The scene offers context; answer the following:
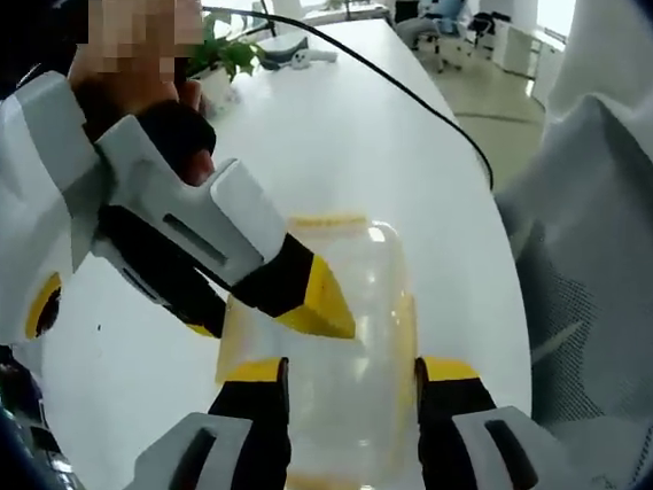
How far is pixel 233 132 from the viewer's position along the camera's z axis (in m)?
0.423

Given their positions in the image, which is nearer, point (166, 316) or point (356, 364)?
point (356, 364)

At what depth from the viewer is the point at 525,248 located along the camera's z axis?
20.2cm

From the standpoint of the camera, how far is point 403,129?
1.046 ft

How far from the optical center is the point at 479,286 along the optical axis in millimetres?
187

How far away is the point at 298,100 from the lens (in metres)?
0.436

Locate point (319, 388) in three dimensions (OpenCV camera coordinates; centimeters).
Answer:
(-0.8, 11.7, 17.5)

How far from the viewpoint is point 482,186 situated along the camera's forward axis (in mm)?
240

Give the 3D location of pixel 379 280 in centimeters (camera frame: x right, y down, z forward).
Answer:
(4.7, 3.2, 21.3)

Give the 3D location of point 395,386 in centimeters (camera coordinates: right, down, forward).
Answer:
(5.2, 11.2, 16.4)

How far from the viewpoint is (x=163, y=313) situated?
0.246 metres

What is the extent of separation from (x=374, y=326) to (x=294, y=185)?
0.640 feet

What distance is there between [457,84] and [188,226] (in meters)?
2.721

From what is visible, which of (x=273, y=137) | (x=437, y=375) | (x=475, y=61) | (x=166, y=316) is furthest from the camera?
(x=475, y=61)

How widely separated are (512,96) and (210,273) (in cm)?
290.2

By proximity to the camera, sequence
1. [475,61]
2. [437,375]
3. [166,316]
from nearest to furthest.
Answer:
[437,375], [166,316], [475,61]

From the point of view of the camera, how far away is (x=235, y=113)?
1.573 ft

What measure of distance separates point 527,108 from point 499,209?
98.81 inches

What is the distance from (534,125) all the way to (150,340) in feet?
8.496

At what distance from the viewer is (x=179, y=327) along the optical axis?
23.2 centimetres

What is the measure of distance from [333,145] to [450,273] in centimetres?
23.4

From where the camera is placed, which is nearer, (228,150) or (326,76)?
(228,150)
